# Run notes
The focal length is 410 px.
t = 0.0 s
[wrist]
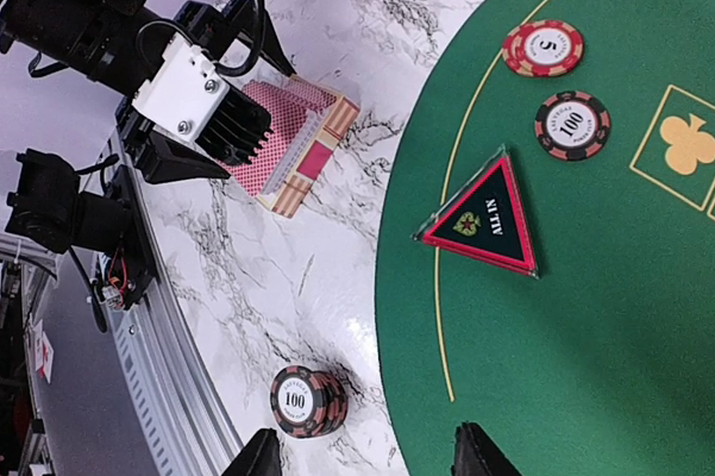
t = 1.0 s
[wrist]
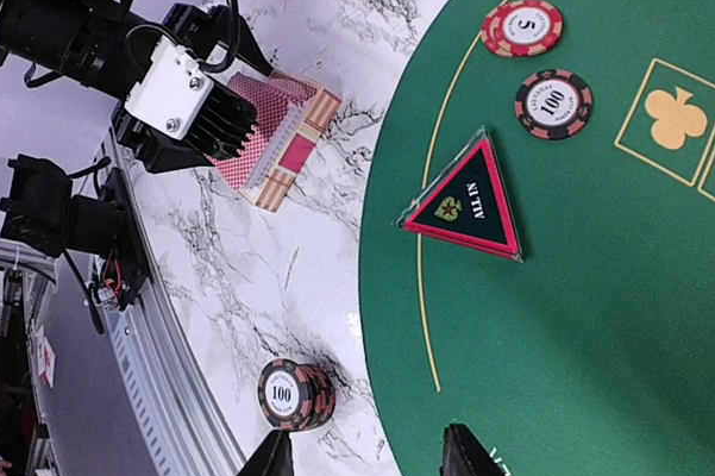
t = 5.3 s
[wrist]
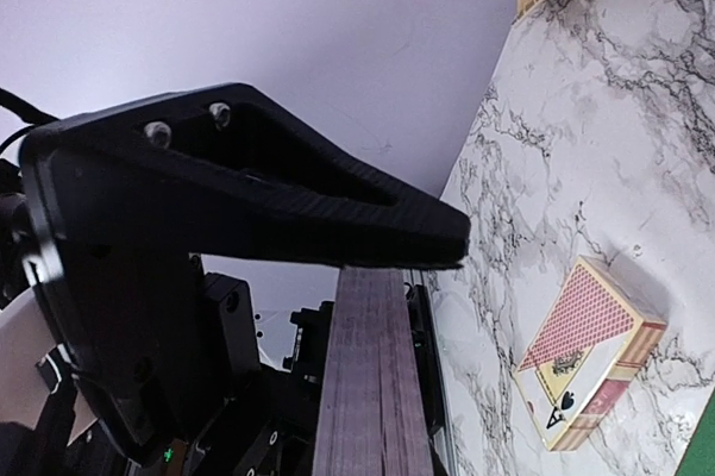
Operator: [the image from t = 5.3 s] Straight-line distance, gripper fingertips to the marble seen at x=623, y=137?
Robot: roughly 22.4 cm
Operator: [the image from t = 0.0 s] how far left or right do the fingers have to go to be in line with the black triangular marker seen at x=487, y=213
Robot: 6.2 cm to the right to line up with the black triangular marker seen at x=487, y=213.
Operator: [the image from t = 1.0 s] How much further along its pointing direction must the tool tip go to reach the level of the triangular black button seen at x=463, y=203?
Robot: Something like 12.4 cm.
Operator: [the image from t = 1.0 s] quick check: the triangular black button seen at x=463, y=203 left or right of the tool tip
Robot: For the triangular black button seen at x=463, y=203, it's right.
